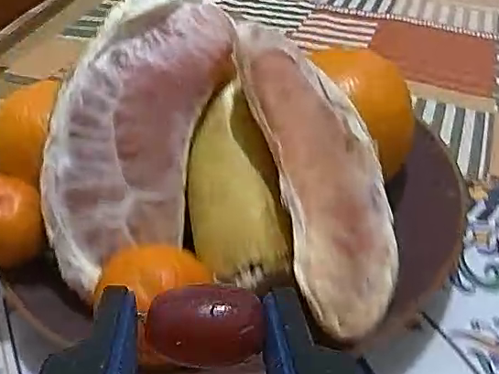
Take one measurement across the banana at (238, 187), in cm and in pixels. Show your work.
Actual span ~ 3.1 cm
Endpoints: (188, 201), (277, 178)
Span in pixels = sqrt((277 - 188)**2 + (201 - 178)**2) = 92 px
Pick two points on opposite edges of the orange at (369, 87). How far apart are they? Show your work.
Actual span ~ 4.8 cm
Endpoints: (345, 49), (409, 151)
Span in pixels = sqrt((409 - 345)**2 + (151 - 49)**2) = 120 px
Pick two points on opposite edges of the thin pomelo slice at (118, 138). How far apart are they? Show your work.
Actual span ~ 4.8 cm
Endpoints: (51, 120), (187, 158)
Span in pixels = sqrt((187 - 51)**2 + (158 - 120)**2) = 141 px
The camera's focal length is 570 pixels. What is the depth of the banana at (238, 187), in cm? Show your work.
Depth = focal length * actual span / span in pixels = 570 * 3.1 / 92 = 19.2 cm
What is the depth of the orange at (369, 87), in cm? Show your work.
Depth = focal length * actual span / span in pixels = 570 * 4.8 / 120 = 22.8 cm
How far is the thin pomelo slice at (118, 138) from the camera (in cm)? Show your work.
Depth = focal length * actual span / span in pixels = 570 * 4.8 / 141 = 19.4 cm
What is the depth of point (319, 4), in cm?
86.7
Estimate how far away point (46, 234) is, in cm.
20.0
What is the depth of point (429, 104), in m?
0.622
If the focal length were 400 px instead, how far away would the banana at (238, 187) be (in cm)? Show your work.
Depth = focal length * actual span / span in pixels = 400 * 3.1 / 92 = 13.5 cm
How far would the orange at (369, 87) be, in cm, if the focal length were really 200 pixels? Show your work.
Depth = focal length * actual span / span in pixels = 200 * 4.8 / 120 = 8.0 cm
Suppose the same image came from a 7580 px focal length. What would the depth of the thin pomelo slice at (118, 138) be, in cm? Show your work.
Depth = focal length * actual span / span in pixels = 7580 * 4.8 / 141 = 258.0 cm
